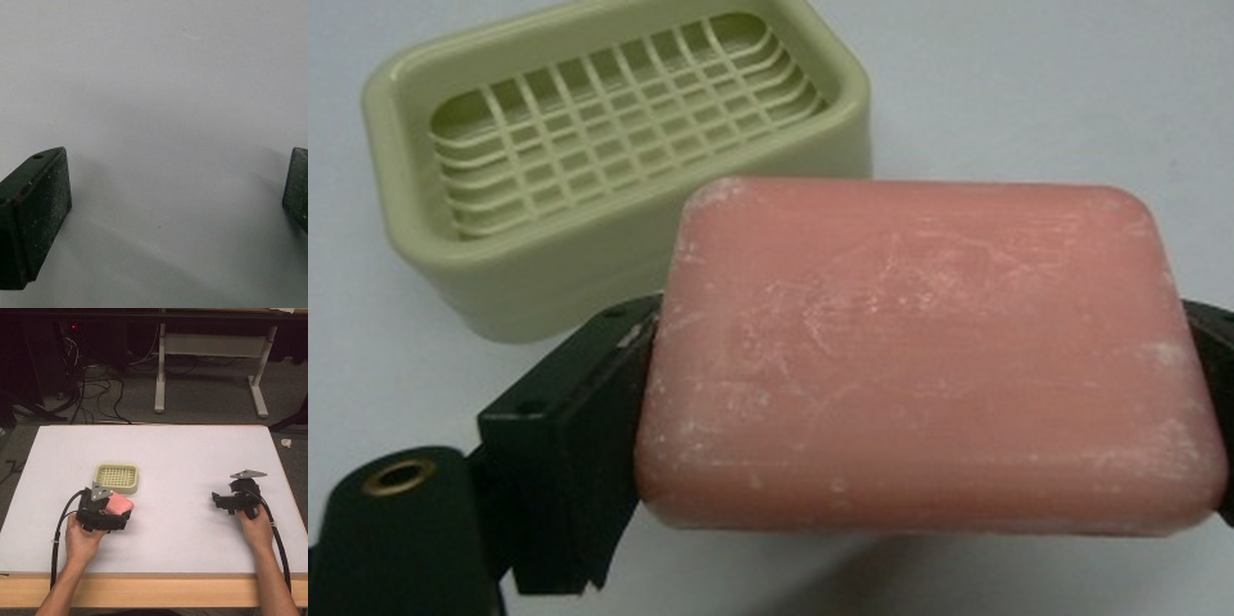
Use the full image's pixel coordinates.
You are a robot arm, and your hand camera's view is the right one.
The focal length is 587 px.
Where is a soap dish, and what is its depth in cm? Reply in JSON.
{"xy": [608, 133], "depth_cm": 17.2}
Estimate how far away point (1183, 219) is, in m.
0.177
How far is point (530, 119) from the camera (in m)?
0.170
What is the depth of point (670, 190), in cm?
13.7
